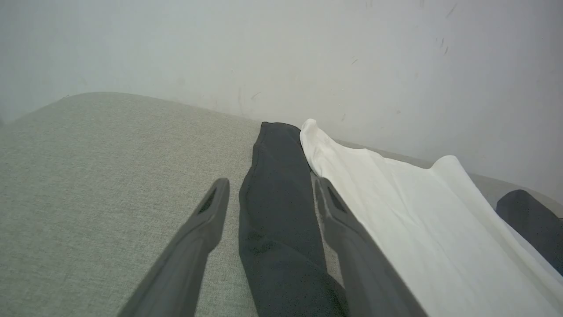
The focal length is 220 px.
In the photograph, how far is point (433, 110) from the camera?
1.743 ft

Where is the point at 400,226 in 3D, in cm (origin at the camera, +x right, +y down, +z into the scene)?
(13.0, 7.8, 23.0)

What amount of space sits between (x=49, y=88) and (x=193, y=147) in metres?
0.598

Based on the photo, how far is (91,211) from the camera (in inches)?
7.09

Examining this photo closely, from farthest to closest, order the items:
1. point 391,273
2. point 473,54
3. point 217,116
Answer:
point 473,54, point 217,116, point 391,273

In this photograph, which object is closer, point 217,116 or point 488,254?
point 488,254

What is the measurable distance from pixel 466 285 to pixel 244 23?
20.57 inches

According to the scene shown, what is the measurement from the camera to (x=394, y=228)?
0.225 meters

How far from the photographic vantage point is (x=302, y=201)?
0.755 ft

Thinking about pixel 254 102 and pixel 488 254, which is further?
pixel 254 102

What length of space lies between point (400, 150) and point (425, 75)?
0.681 feet

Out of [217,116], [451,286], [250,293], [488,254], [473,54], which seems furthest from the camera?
[473,54]

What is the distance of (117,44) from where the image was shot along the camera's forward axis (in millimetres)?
479

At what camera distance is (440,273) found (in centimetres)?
19.3

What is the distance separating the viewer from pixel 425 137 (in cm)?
57.7

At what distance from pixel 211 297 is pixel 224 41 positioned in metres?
0.471

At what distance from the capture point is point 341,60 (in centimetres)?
47.4

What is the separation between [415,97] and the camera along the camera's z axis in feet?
1.688

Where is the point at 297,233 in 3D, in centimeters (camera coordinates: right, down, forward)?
(1.6, 7.2, 19.6)

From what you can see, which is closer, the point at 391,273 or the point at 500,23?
the point at 391,273

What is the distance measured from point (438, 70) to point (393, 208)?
0.405 metres

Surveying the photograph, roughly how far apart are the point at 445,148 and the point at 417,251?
520mm

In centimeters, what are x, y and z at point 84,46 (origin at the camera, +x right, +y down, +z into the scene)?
(-45.3, -24.9, 48.4)
